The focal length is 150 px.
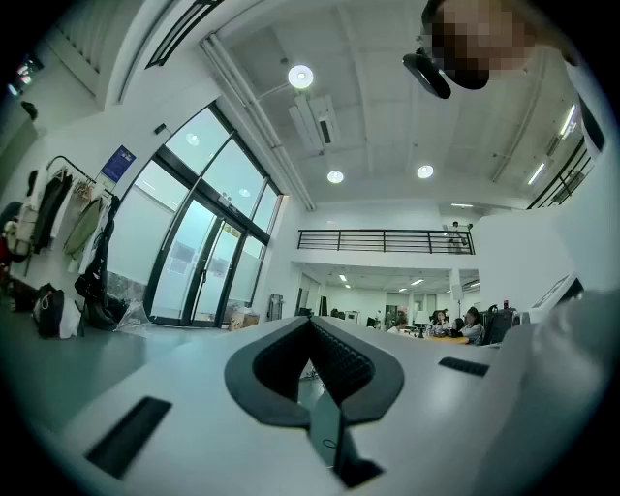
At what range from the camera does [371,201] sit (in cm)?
548.2

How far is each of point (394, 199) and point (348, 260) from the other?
10.548 feet

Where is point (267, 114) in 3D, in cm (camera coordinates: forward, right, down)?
(345.4, -120.2, -396.4)

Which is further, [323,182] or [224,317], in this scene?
[323,182]

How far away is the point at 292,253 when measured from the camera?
5336 mm

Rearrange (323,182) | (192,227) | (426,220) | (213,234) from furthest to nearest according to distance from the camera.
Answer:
(323,182), (426,220), (213,234), (192,227)

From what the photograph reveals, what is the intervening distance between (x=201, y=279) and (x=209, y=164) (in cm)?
237.9

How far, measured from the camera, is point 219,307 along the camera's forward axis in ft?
9.642

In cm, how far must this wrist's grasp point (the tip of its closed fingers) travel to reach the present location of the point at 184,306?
329.9

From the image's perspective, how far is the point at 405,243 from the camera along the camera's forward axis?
4392 millimetres

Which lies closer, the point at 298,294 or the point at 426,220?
the point at 426,220

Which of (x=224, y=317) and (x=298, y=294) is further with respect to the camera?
(x=298, y=294)

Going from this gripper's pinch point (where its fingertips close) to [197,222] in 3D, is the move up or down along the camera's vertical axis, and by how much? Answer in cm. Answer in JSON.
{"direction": "up", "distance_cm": 52.4}

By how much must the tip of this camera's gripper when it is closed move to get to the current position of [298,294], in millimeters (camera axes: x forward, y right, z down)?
(6279, -417, 2116)

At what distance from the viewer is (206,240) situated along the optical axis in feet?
8.701

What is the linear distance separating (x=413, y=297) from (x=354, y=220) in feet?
22.688

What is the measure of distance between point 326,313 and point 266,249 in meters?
5.981

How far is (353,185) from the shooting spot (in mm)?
5801

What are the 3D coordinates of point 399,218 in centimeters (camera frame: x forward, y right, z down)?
(475.8, 330.0, -101.8)

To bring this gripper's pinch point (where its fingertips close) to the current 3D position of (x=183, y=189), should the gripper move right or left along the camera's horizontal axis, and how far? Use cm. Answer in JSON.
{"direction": "left", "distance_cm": 224.7}

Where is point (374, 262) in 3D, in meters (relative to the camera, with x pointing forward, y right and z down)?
(4.230, 2.016, 0.470)

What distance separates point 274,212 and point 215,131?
2921 mm

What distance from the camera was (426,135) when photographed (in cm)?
306.4

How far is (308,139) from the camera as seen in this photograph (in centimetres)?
372.1

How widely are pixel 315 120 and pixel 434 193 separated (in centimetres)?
516.8

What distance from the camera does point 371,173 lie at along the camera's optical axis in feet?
16.772

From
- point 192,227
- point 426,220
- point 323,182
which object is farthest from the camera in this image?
point 323,182
